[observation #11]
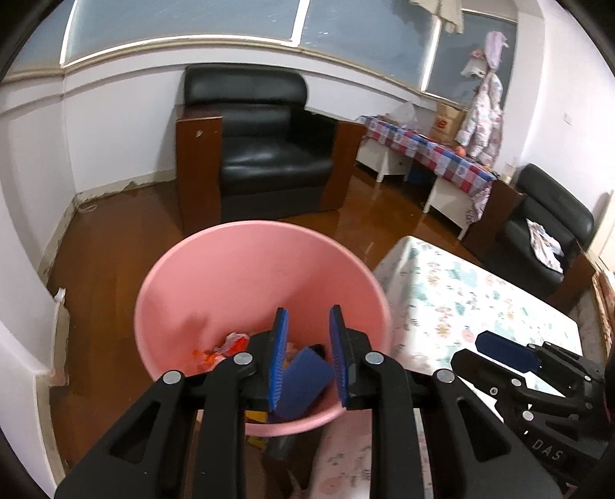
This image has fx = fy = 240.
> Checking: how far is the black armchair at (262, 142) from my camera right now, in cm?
about 113 centimeters
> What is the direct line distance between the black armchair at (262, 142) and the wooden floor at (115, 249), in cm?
about 91 centimeters
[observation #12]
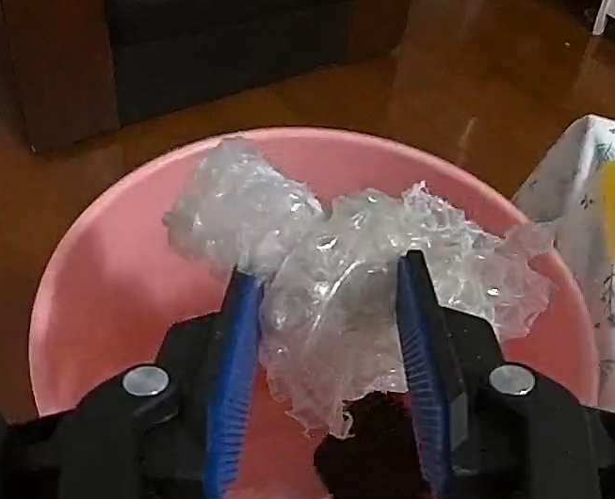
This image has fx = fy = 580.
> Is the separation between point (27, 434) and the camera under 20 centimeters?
yes
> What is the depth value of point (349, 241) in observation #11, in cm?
about 119 centimeters
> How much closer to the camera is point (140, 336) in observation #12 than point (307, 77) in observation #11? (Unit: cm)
110 centimeters
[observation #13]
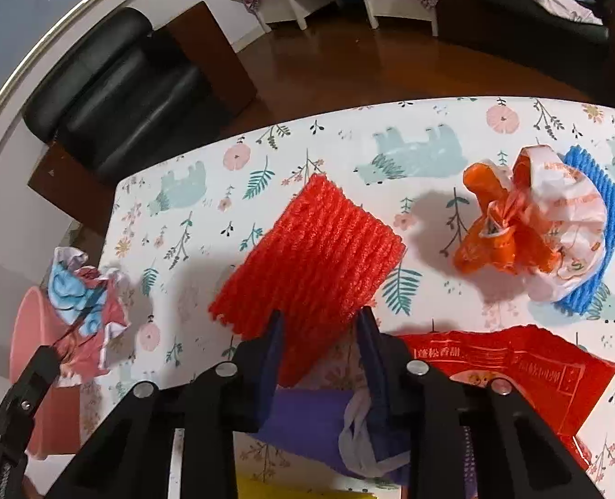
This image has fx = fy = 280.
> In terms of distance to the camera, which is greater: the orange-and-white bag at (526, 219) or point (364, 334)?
point (364, 334)
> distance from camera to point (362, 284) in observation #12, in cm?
about 13 centimeters
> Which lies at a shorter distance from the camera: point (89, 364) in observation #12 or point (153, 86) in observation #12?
point (89, 364) in observation #12
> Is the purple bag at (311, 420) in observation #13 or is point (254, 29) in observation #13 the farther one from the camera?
point (254, 29) in observation #13
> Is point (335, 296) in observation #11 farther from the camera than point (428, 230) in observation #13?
yes
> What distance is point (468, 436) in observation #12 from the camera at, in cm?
about 8 centimeters
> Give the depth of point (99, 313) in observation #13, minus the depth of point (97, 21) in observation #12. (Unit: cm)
-74 centimeters
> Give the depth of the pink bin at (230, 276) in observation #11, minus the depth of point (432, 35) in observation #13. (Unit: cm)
-67 centimeters
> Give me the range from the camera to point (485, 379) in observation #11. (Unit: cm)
about 9 centimeters
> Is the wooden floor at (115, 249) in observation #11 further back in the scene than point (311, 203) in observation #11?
no
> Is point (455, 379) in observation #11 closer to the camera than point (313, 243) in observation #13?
yes
